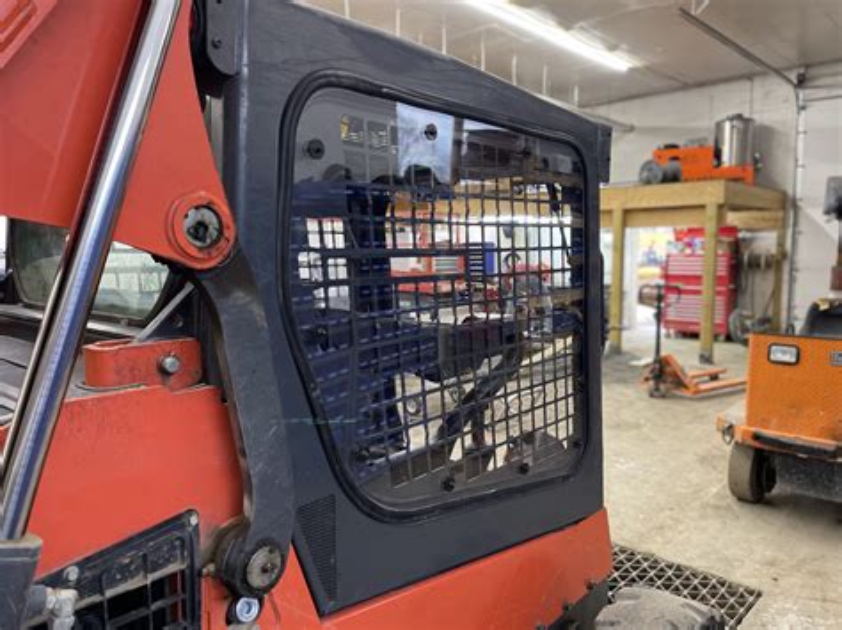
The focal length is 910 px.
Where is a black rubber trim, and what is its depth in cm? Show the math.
Pixel: (286, 283)
Edges: (357, 77), (439, 513)
Size in pixels = sqrt((439 - 357)**2 + (513 - 77)**2) = 444 px
Real size ~ 79.4 cm
Depth = focal length * real size / size in pixels = 910 * 79.4 / 444 = 162.7 cm
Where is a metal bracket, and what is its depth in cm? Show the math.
Pixel: (254, 433)
Edges: (237, 252), (262, 597)
Size in pixels = sqrt((262 - 237)**2 + (597 - 252)**2) = 346 px
Real size ~ 59.8 cm
Depth = focal length * real size / size in pixels = 910 * 59.8 / 346 = 157.3 cm
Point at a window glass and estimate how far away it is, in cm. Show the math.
Pixel: (436, 299)
Edges: (397, 103), (475, 490)
Size in pixels = sqrt((475 - 397)**2 + (490 - 103)**2) = 395 px
Real size ~ 77.3 cm
Depth = focal length * real size / size in pixels = 910 * 77.3 / 395 = 178.1 cm
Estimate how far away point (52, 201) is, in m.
1.48
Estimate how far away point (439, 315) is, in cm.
178.8
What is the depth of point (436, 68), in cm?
174.7
